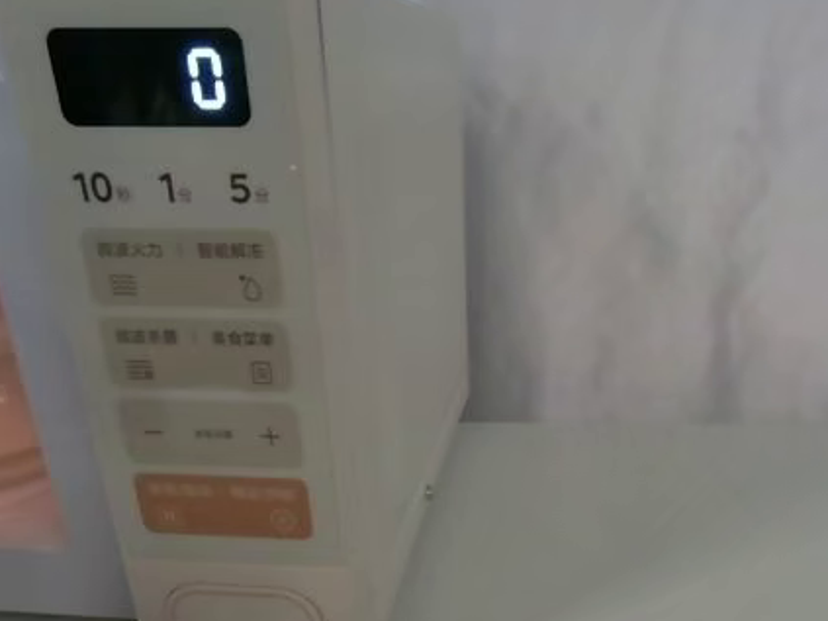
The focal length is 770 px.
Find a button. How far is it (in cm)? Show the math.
Location: (247, 620)
Edge pixels: (168, 615), (323, 620)
Size in pixels = √((323 − 168)² + (620 − 615)²) = 155 px
Physical size ≈ 5.7 cm
Depth = focal length × physical size ÷ size in pixels = 770 × 5.7 ÷ 155 = 28.3 cm
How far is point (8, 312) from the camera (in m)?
0.23
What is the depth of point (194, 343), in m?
0.23
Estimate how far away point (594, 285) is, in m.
0.57
